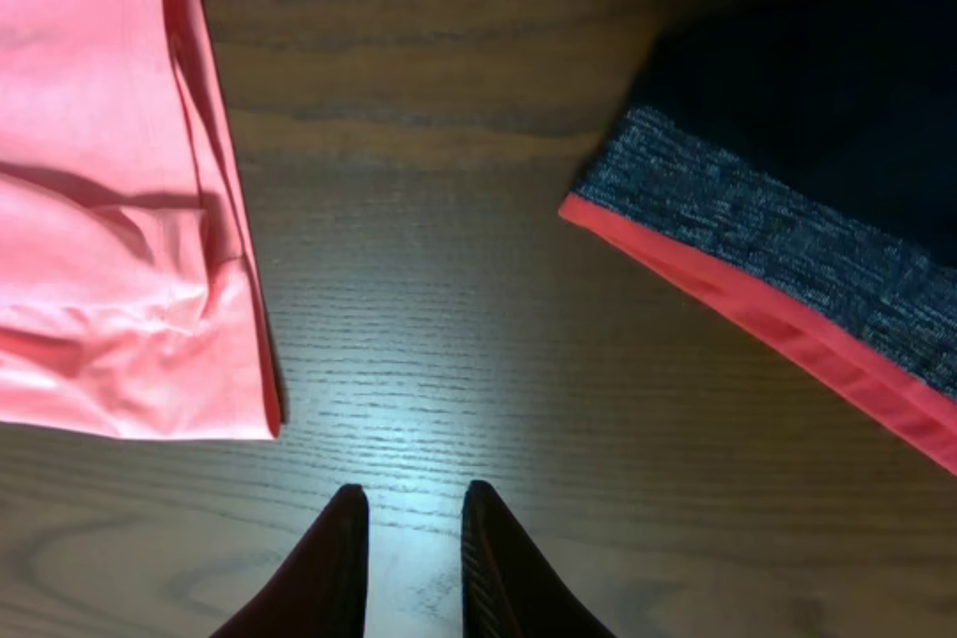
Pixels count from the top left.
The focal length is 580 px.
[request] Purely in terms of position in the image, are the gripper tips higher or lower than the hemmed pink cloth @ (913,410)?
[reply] In the image, the gripper tips appear lower than the hemmed pink cloth @ (913,410).
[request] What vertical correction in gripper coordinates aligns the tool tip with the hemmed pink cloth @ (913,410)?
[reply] It's 49 mm down.
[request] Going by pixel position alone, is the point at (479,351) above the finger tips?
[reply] Yes.
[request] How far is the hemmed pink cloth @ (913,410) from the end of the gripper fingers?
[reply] Estimated at 220 mm.
